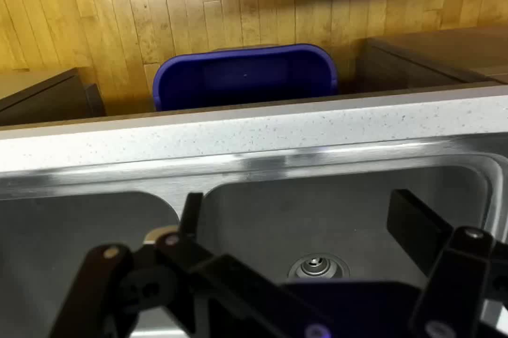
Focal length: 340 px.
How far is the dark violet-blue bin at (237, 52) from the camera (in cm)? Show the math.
Actual size ≈ 37.8 cm
Edges: (152, 84), (335, 67)
Apparent size = sqrt((335 - 152)^2 + (84 - 67)^2) = 184 px
Distance = focal length * actual size / apparent size = 340 * 37.8 / 184 = 69.8 cm
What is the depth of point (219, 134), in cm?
38.2
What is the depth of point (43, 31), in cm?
116.0
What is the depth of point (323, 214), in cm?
57.6
